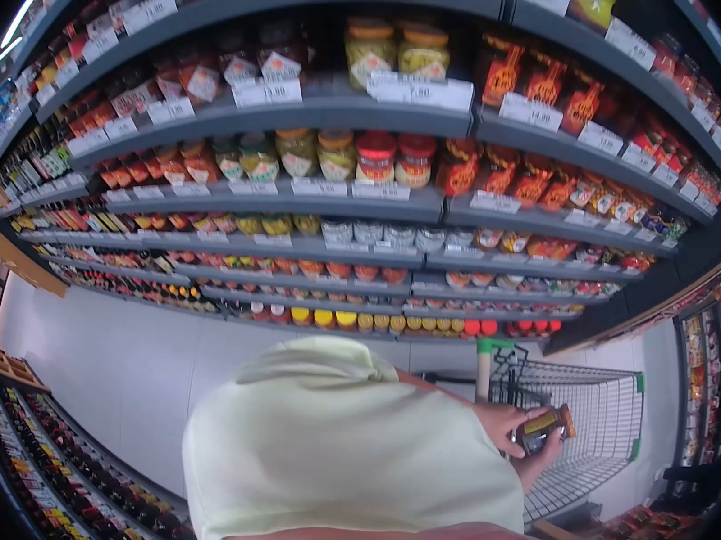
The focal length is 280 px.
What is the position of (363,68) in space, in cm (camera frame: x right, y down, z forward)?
(0.2, -24.9, 27.8)

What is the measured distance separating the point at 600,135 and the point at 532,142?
5.28 inches

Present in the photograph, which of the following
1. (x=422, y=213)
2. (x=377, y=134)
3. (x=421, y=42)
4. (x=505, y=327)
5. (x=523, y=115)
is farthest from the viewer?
(x=505, y=327)

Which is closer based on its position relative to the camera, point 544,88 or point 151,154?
point 544,88

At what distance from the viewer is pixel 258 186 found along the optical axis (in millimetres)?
478

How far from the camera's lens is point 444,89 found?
0.28m

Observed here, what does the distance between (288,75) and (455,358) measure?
1267 mm

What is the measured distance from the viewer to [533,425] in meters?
0.32

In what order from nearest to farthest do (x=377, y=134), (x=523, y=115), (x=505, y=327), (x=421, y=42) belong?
1. (x=421, y=42)
2. (x=523, y=115)
3. (x=377, y=134)
4. (x=505, y=327)

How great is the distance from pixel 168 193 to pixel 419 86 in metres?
0.55

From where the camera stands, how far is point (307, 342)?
303mm

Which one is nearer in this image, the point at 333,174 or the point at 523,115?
the point at 523,115

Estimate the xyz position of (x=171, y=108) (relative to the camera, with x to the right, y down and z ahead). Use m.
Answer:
(-0.298, -0.249, 0.302)

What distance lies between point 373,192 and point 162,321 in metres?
1.57

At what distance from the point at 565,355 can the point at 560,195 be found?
135.1 centimetres

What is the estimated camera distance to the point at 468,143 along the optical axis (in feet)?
1.31

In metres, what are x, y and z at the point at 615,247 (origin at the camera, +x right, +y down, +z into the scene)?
(0.724, -0.058, 0.539)

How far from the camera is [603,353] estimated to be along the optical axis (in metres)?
1.21

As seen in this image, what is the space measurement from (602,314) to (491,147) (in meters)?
1.14

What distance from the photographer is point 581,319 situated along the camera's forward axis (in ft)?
3.36

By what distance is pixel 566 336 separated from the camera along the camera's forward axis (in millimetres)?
1156

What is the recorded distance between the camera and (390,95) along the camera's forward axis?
299mm

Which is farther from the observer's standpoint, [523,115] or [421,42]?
[523,115]
